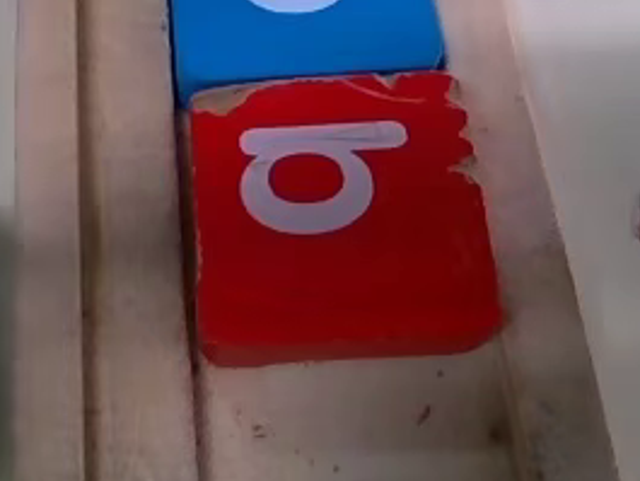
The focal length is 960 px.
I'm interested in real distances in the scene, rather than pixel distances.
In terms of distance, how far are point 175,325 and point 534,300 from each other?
1.54 inches

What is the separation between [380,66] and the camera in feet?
0.367

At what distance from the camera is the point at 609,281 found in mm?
114

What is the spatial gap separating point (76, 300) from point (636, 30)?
0.080 metres

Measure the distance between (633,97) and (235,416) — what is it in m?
0.065

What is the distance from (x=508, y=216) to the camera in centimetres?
11.1

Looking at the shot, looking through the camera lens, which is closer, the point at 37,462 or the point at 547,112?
the point at 37,462

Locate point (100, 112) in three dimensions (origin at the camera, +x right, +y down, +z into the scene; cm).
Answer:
(-2.6, -1.5, 11.2)

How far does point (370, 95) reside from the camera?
10.9cm

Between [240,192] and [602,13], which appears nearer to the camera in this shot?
[240,192]

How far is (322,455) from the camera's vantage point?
101mm

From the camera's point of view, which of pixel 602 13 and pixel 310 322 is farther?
pixel 602 13

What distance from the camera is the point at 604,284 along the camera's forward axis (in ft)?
0.374

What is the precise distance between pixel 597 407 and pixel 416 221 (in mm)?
27

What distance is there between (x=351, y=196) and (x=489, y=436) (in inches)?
1.12

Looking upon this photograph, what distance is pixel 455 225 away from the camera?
10.4 cm

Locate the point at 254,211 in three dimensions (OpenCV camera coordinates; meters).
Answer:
(-0.007, -0.003, 0.103)

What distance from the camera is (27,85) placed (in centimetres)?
11.3

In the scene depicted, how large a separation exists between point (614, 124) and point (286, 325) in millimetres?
52

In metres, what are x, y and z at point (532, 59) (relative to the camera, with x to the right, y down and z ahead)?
(0.027, -0.024, 0.125)

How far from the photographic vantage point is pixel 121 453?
9.9 cm
